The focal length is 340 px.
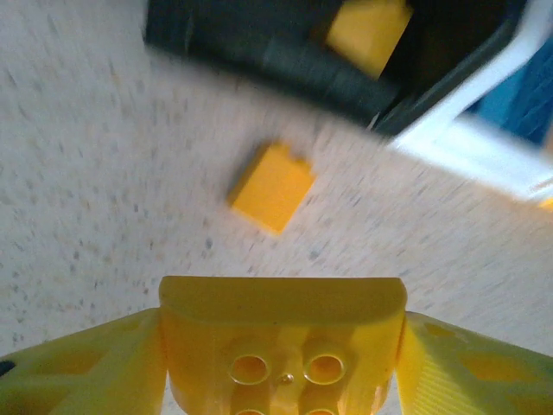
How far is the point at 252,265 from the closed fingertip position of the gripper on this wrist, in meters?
0.103

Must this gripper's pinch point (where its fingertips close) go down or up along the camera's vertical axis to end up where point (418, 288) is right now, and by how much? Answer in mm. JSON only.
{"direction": "down", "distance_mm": 24}

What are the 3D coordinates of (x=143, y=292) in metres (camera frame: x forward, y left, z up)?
(0.179, 0.071, -0.046)

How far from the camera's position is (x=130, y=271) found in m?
0.174

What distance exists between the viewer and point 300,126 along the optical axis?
18.4 cm

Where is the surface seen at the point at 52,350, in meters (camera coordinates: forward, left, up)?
(0.068, 0.046, -0.029)

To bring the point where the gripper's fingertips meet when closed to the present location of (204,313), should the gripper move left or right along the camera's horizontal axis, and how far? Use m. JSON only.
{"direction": "left", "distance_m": 0.019}

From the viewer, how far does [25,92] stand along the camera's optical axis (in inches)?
5.62

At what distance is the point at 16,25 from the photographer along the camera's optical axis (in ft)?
0.448

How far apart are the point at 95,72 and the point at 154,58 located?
0.087 feet

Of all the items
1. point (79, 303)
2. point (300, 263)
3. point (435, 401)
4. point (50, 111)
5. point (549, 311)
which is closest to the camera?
point (435, 401)

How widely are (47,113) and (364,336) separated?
0.157m

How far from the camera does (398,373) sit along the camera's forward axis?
0.086m

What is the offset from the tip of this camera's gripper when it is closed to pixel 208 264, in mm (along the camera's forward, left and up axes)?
(93, 39, 2)

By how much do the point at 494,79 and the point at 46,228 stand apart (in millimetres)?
206

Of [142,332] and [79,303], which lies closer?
[142,332]

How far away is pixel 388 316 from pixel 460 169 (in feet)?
0.453

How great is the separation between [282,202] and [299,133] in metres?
0.041

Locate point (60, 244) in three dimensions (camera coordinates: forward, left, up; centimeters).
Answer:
(16.1, 10.4, -1.8)

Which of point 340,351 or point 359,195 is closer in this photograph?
point 340,351

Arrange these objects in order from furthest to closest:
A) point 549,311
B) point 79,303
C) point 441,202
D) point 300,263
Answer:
1. point 549,311
2. point 441,202
3. point 300,263
4. point 79,303

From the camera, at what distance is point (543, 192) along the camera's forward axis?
0.201 m

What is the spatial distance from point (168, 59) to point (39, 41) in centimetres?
5.2

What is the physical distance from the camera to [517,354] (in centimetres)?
6.7

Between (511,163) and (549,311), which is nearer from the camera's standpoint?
(511,163)

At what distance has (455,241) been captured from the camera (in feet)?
0.785

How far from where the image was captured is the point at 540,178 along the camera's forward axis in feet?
0.624
